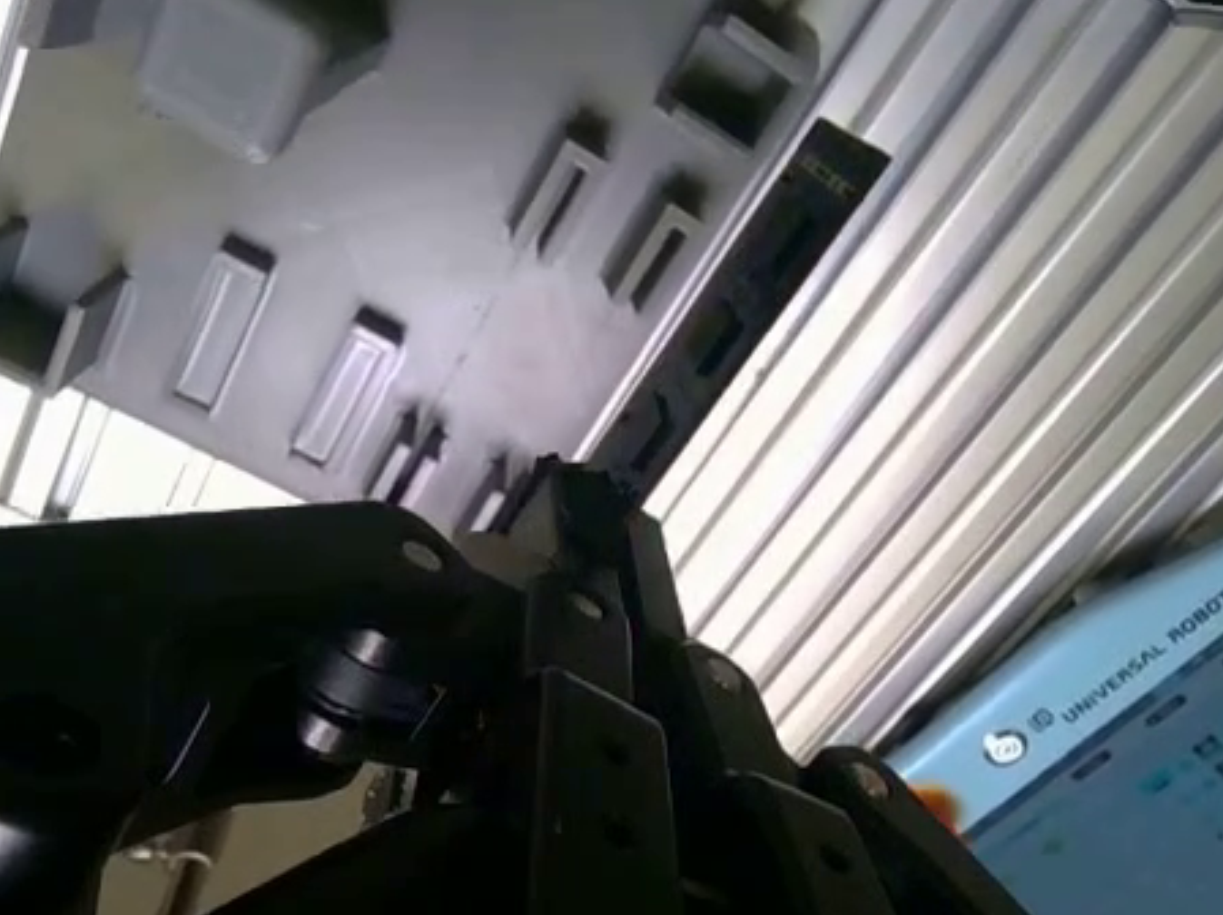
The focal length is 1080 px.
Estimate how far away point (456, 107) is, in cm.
32.8
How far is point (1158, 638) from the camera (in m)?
0.400
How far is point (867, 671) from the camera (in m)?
0.445
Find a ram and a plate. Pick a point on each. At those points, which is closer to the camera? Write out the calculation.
Ram: pixel (755, 284), depth ≈ 14.5 cm
Plate: pixel (426, 156), depth ≈ 33.4 cm
Comparison: 14.5 < 33.4
Closer to the camera: ram
